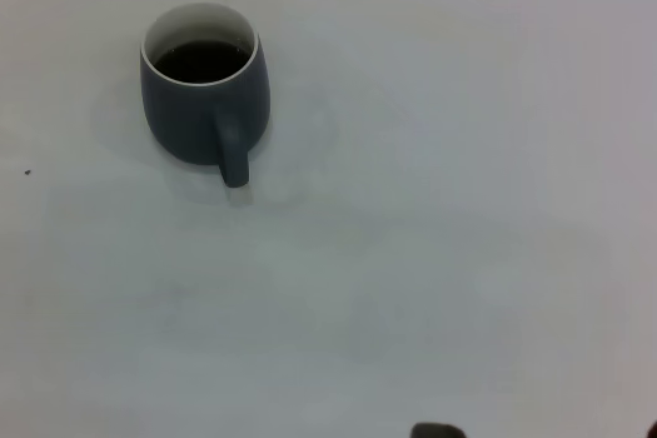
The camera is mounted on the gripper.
The width across the cup works out to 0.09 meters.
